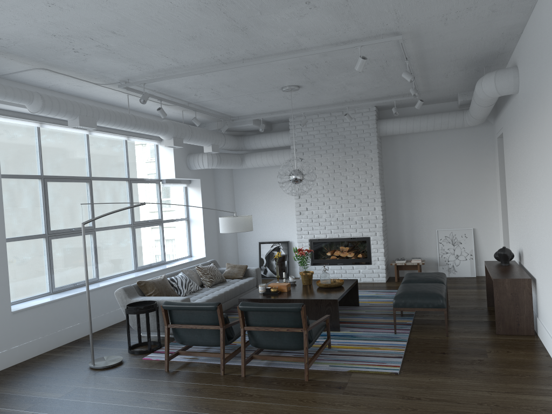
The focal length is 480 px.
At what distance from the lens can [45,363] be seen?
17.4 feet

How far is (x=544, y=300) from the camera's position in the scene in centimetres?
471

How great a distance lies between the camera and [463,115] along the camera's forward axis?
326 inches

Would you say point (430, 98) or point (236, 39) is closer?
point (236, 39)

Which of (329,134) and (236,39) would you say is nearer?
(236,39)

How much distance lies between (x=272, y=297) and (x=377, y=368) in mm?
1938

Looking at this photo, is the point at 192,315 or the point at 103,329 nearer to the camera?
the point at 192,315

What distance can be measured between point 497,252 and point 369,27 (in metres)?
3.37

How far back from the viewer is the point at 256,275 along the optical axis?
25.8ft

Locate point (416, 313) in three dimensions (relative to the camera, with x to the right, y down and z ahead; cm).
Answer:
(188, 142, 640)

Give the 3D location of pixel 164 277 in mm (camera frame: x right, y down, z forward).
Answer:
(-1519, 963, 6493)

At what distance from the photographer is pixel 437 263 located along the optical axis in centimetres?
898

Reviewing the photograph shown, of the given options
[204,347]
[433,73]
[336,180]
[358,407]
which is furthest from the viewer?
[336,180]

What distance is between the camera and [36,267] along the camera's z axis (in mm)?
19864

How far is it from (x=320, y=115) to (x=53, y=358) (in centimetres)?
601

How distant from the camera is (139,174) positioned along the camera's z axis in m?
40.9

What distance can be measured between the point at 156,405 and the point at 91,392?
79 centimetres

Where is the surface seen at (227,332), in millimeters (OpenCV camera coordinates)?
(-494, 1274, 4838)

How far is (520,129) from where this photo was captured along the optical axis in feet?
18.3

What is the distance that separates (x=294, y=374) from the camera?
447cm

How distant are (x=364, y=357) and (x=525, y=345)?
5.45 ft

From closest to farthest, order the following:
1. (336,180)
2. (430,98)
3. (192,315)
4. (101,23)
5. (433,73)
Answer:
(101,23) → (192,315) → (433,73) → (430,98) → (336,180)

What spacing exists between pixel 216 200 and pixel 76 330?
14.8 feet
